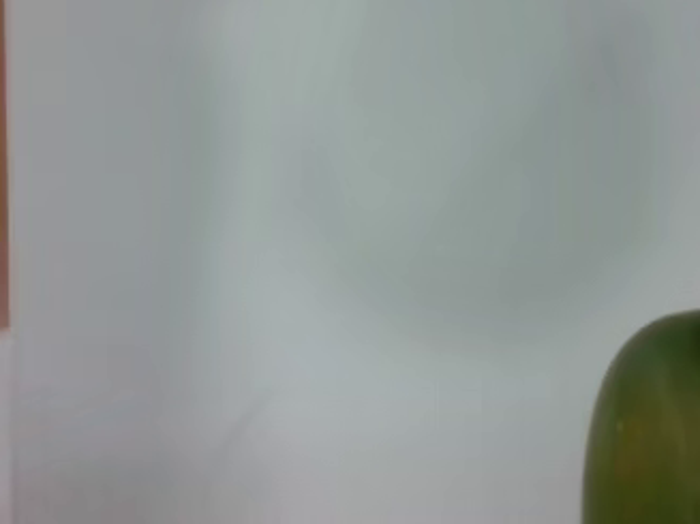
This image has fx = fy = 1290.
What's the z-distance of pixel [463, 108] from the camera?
25.7 cm
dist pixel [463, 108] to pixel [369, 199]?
2.7 cm
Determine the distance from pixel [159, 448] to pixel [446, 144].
8.0 cm
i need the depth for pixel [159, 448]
24.4 cm
